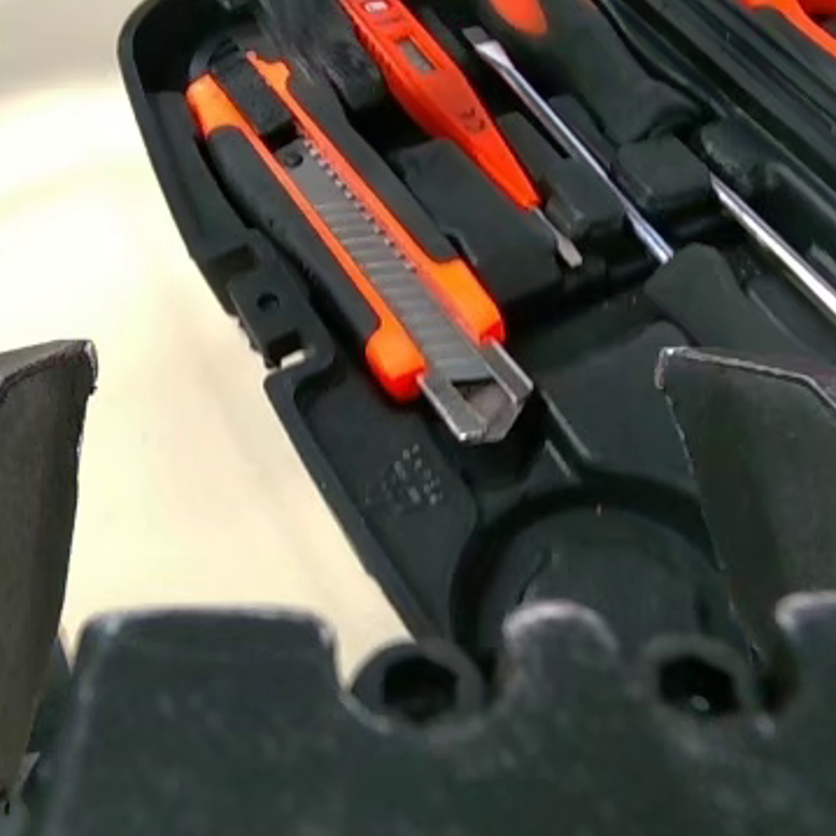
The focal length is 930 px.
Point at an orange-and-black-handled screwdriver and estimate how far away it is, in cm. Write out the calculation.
Location: (543, 17)
Opposite edges: (536, 78), (601, 16)
Apparent size = √((601 - 536)² + (78 - 16)²) = 90 px
Real size ≈ 2.4 cm
Depth = focal length × real size / apparent size = 930 × 2.4 / 90 = 24.8 cm
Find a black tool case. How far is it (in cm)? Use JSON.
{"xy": [578, 511], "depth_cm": 18.2}
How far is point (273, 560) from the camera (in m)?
0.19
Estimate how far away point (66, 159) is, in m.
0.27
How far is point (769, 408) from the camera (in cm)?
8.0
